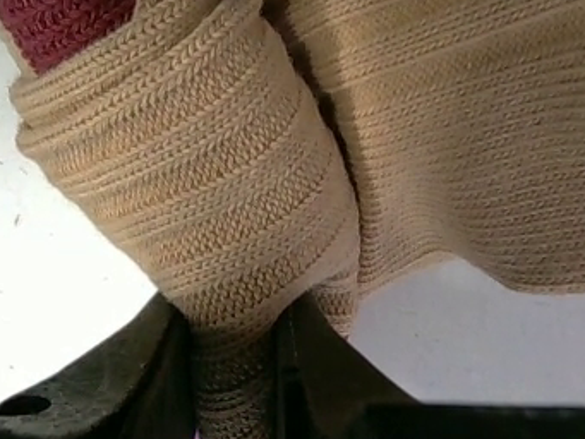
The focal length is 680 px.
At what distance from the camera does the spot at pixel x=42, y=191 appear, in mm? Roughly is fine.
Answer: 182
When you look at this photo, can you tell me which of the two, the spot at pixel x=86, y=295 or the spot at pixel x=241, y=177, is positioned farther away from the camera that took it?
Answer: spot at pixel x=86, y=295
What's the z-distance of the spot at pixel x=48, y=84 from the camera, in mm? Roughly is fine.
Answer: 98
What's the distance from my viewpoint to the spot at pixel x=508, y=230, in mm? Roughly is fine.
Answer: 112
At what distance from the camera does the spot at pixel x=254, y=379 appear, in mm? Roughly is fine.
Answer: 116
Determine the distance from the spot at pixel x=241, y=177 to the spot at pixel x=48, y=172. Report lengths in mm. Roughly is fine.
Answer: 31
